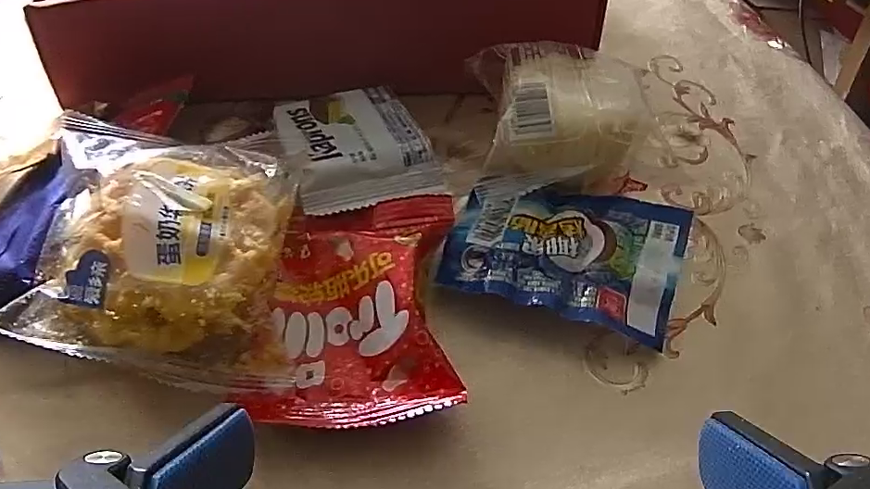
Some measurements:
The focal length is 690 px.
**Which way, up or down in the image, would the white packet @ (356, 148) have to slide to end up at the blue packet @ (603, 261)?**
Down

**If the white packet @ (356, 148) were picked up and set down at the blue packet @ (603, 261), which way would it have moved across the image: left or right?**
Right

